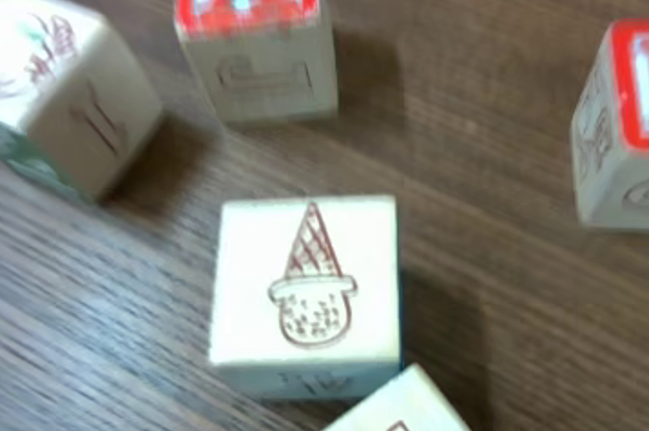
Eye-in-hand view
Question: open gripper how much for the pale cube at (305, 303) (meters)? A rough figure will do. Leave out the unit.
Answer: 0.03

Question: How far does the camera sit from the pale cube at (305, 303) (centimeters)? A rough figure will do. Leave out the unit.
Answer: 10

